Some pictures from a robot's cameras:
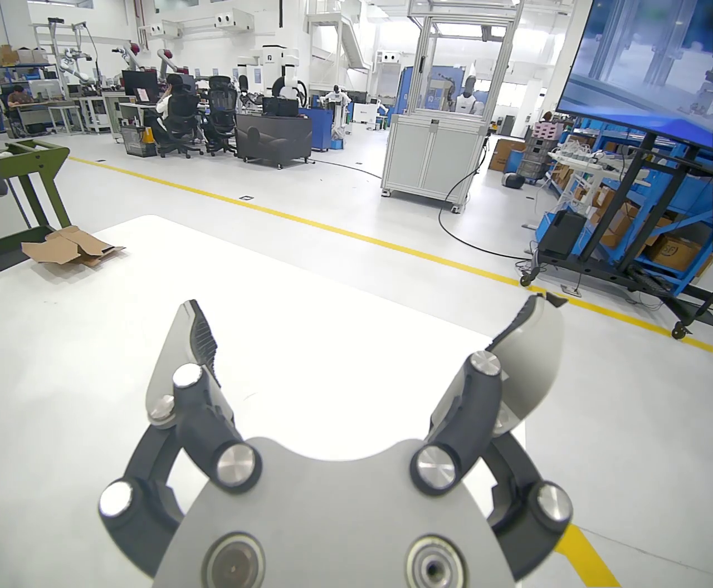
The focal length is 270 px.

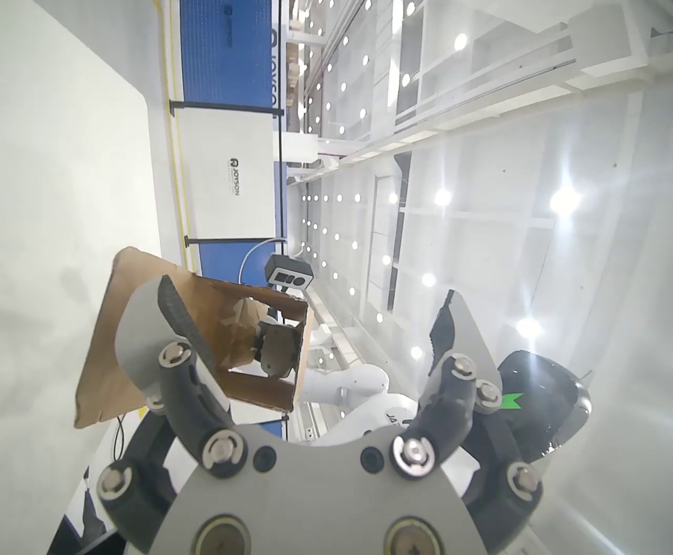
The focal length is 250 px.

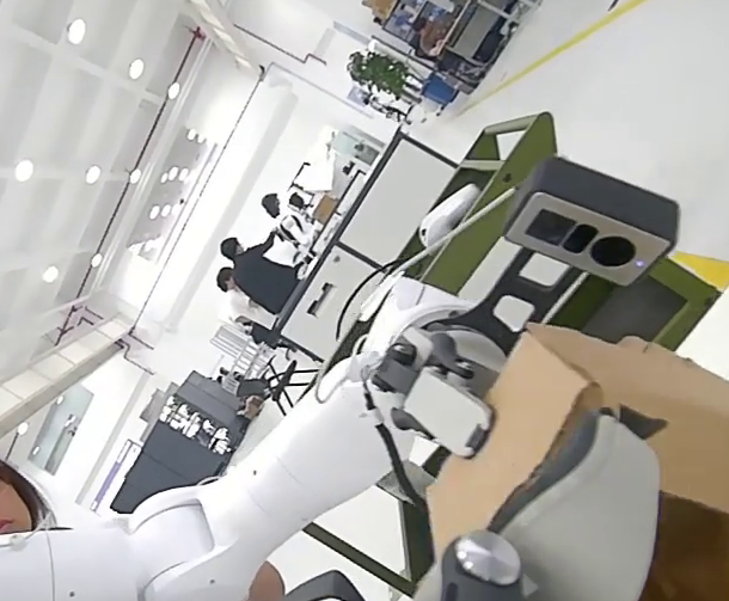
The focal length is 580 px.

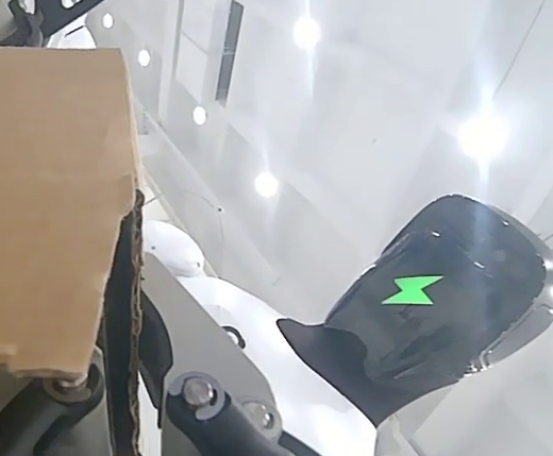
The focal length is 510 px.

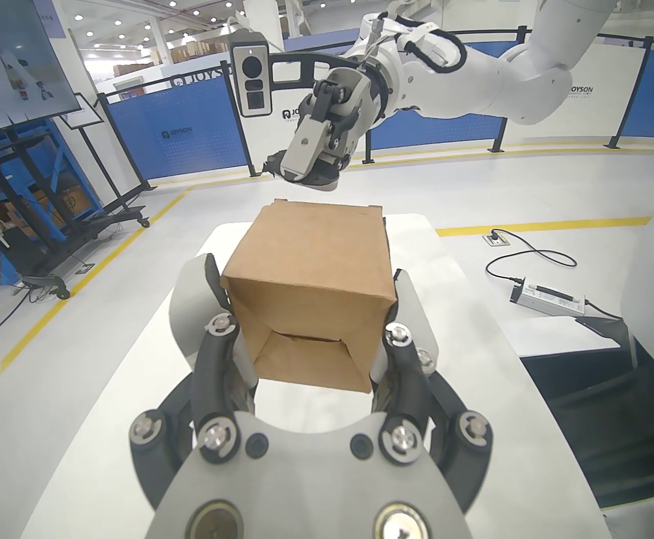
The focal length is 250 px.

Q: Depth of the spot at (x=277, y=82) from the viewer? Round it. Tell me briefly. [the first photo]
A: Roughly 3.2 metres.
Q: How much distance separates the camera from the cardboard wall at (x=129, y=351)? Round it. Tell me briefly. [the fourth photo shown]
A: It's about 0.1 metres away.
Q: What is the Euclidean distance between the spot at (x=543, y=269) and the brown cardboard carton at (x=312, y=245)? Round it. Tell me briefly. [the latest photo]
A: approx 1.7 metres
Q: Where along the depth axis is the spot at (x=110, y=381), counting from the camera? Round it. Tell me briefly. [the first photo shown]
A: I'd estimate 0.4 metres.
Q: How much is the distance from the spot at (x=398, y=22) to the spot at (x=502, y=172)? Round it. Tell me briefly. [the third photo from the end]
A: It comes to 4.3 metres.
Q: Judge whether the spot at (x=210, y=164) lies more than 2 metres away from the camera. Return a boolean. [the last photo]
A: true
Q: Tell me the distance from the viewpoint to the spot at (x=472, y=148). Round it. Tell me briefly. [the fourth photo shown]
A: About 4.7 metres from the camera.
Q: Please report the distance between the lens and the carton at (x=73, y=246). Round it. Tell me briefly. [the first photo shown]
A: The carton at (x=73, y=246) sits about 0.5 metres away.
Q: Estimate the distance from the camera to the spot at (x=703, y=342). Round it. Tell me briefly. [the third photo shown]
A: Around 0.6 metres.
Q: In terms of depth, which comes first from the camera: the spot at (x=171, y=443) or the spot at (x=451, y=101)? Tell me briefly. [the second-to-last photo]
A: The spot at (x=171, y=443) is closer to the camera.
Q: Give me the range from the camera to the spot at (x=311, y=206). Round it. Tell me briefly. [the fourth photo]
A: The depth is 5.5 metres.
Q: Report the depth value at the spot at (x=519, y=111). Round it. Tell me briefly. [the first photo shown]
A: Depth: 5.2 metres.
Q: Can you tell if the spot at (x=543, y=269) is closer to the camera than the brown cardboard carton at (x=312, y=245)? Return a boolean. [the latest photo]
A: false
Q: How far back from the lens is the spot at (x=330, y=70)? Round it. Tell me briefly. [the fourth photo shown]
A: Approximately 5.1 metres.
